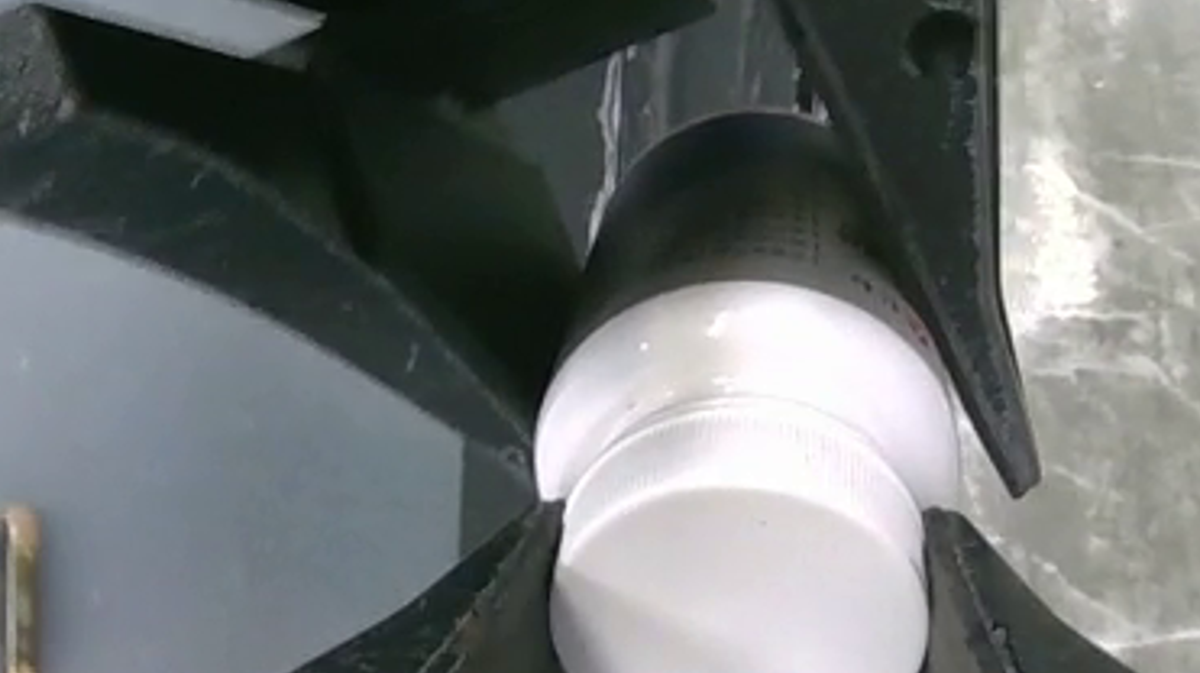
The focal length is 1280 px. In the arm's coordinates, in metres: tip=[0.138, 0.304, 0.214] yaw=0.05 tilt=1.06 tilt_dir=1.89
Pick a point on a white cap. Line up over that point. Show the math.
White cap: at (742, 619)
Spot straight below the gripper: (745, 536)
Gap right in the image ≈ 0.010 m
Gap up in the image ≈ -0.008 m
Image right, in the arm's axes = (cos(yaw), sin(yaw)) = (cos(0.05), sin(0.05)) = (0.999, 0.050)
Image up, in the arm's axes = (-sin(yaw), cos(yaw)) = (-0.050, 0.999)
Move = gap right · image right + gap up · image up = 0.010 · (0.999, 0.050) + (-0.008) · (-0.050, 0.999) = (0.010, -0.007) m
Target = tip + move = (0.138, 0.304) + (0.010, -0.007) = (0.148, 0.297) m
Distance to move = √(0.010² + (-0.007)²) = 0.012 m
Already lined up (within 0.02 m)? 0.012 < 0.02, so yes
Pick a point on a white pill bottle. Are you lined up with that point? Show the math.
White pill bottle: at (748, 448)
Spot straight below the gripper: (745, 536)
Gap right in the image ≈ 0.013 m
Gap up in the image ≈ 0.008 m
Image right, in the arm's axes = (cos(yaw), sin(yaw)) = (cos(0.05), sin(0.05)) = (0.999, 0.050)
Image up, in the arm's axes = (-sin(yaw), cos(yaw)) = (-0.050, 0.999)
Move = gap right · image right + gap up · image up = 0.013 · (0.999, 0.050) + 0.008 · (-0.050, 0.999) = (0.013, 0.009) m
Target = tip + move = (0.138, 0.304) + (0.013, 0.009) = (0.151, 0.313) m
Distance to move = √(0.013² + 0.009²) = 0.016 m
Lined up (within 0.02 m)? 0.016 < 0.02, so yes
